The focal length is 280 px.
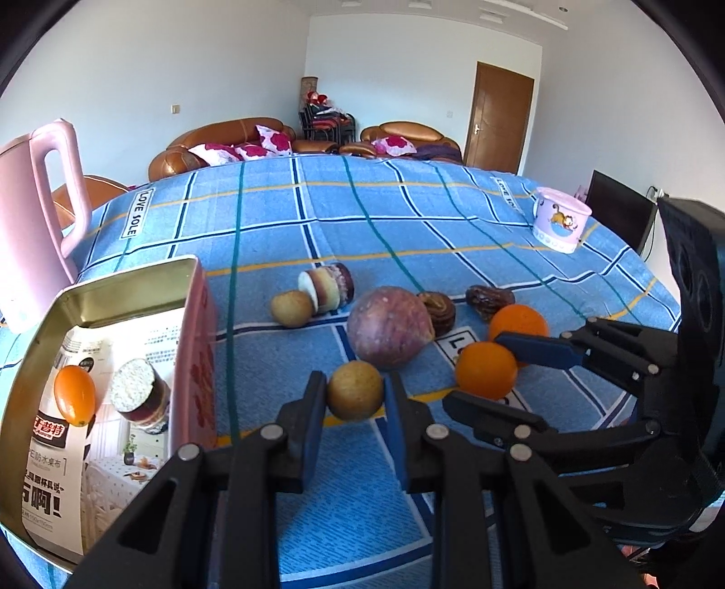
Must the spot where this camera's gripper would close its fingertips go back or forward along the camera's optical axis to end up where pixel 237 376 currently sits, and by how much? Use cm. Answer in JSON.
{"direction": "forward", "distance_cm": 2.4}

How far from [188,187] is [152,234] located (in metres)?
0.095

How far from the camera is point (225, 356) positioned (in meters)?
0.165

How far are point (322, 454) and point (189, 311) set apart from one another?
10.2 centimetres

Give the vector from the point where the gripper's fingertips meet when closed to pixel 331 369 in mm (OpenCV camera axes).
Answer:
(-14, 1, 34)

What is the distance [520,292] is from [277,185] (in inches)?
12.87

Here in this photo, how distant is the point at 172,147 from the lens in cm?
171.8

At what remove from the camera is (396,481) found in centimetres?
11.3

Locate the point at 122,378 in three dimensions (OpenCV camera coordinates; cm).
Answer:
(-12.5, 3.7, 10.7)

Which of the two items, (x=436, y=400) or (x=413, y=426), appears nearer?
(x=413, y=426)

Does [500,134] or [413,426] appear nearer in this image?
[413,426]

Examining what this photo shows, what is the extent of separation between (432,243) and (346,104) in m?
4.368

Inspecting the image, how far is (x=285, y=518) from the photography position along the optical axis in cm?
9.6

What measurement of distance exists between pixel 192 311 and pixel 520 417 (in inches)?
6.73

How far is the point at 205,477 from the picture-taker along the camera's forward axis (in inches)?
2.37

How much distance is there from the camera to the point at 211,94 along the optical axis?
192.5 centimetres

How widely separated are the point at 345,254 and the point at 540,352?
195 millimetres

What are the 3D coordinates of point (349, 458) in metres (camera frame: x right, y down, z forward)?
(-0.002, 0.073, 0.122)

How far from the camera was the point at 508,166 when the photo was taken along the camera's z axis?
3385mm

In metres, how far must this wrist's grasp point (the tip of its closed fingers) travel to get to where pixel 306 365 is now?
0.045

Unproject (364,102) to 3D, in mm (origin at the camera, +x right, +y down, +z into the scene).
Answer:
(147, -3135, 3322)

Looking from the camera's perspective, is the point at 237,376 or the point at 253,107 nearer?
the point at 237,376

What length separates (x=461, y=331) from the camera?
198mm

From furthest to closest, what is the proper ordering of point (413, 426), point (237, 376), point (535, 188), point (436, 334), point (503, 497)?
1. point (535, 188)
2. point (436, 334)
3. point (237, 376)
4. point (413, 426)
5. point (503, 497)

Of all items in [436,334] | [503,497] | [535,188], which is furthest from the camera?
[535,188]

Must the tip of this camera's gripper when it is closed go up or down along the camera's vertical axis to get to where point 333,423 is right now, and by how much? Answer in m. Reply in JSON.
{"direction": "down", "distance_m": 0.025}

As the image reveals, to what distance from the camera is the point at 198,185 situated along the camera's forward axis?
318 mm
